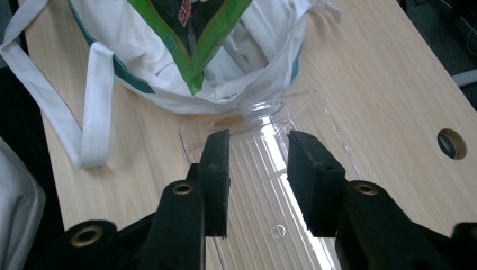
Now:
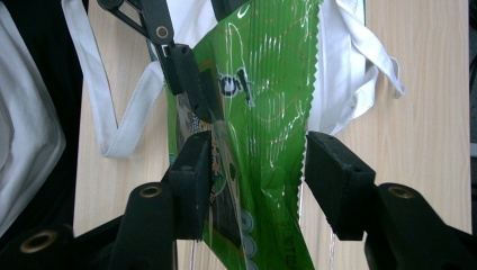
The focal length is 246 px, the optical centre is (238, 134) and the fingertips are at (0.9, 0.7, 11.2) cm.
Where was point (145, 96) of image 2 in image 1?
[100, 81]
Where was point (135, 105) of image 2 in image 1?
[92, 93]
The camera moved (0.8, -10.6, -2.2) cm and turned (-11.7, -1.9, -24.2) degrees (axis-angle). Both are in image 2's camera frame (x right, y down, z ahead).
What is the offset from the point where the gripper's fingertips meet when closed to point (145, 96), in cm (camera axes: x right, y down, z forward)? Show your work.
In image 1: (100, 81)
Lens distortion: small
With the camera's turn undone = (100, 81) rotated by (11.7, 1.9, 24.2) degrees = (145, -28)
Disparity in y = -28 - 96 = -124 px
Pixels from centre = -28 - 134 = -162 px
Depth = (focal length * move down - pixels from centre * move ahead) / disparity = (246 * (-10.6) - (-162) * (-2.2)) / (-124) = (-2607.6 - 356.4) / (-124) = -2964 / (-124) = 23.9 cm
Right of the camera = (x - centre x) * depth / focal length = (145 - 238) * 23.9 / 246 = -9.0 cm
Down from the camera = (y - centre y) * depth / focal length = (96 - 134) * 23.9 / 246 = -3.7 cm
Offset = (right, down, depth) - fingertips = (-9.0, -3.7, 23.9) - (0.9, 0.7, 11.2) = (-9.9, -4.4, 12.7) cm
Between the fingers? no
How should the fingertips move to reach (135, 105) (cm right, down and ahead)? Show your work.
In image 1: (92, 93)
Lens distortion: small
With the camera's turn undone = (92, 93) rotated by (11.7, 1.9, 24.2) degrees = (133, -19)
Disparity in y = -19 - 105 = -124 px
Pixels from centre = -19 - 134 = -153 px
Depth = (focal length * move down - pixels from centre * move ahead) / disparity = (246 * (-10.6) - (-153) * (-2.2)) / (-124) = (-2607.6 - 336.6) / (-124) = -2944.2 / (-124) = 23.7 cm
Right of the camera = (x - centre x) * depth / focal length = (135 - 238) * 23.7 / 246 = -9.9 cm
Down from the camera = (y - centre y) * depth / focal length = (105 - 134) * 23.7 / 246 = -2.8 cm
Offset = (right, down, depth) - fingertips = (-9.9, -2.8, 23.7) - (0.9, 0.7, 11.2) = (-10.8, -3.5, 12.5) cm
Between the fingers? no
